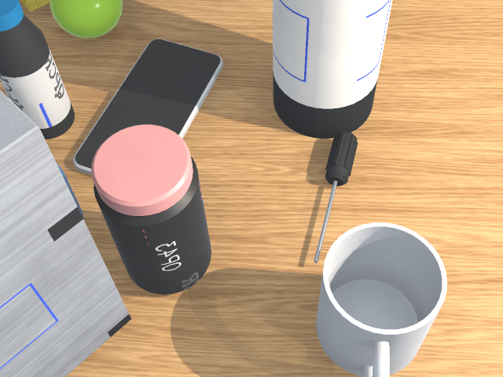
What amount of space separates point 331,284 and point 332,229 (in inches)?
2.48

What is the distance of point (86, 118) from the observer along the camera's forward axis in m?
0.595

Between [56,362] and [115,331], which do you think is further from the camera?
[115,331]

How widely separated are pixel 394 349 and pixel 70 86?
376mm

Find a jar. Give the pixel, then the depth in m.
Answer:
[153, 207], 0.399 m

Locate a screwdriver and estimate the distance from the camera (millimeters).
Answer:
(338,171), 533 millimeters

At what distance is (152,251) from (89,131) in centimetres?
18.3

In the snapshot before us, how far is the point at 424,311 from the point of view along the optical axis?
0.461 metres

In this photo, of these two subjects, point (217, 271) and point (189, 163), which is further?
point (217, 271)

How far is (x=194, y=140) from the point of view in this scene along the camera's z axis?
578mm

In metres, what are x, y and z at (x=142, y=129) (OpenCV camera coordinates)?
(-0.068, -0.037, 0.423)

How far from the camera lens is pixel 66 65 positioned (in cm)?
63.0

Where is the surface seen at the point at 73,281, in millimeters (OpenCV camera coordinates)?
(-106, 55, 401)

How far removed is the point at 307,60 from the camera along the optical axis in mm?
500

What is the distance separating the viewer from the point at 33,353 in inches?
16.46

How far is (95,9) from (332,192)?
271 millimetres

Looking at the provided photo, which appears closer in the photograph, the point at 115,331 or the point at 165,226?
the point at 165,226

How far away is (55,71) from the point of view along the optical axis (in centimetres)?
54.3

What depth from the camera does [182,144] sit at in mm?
416
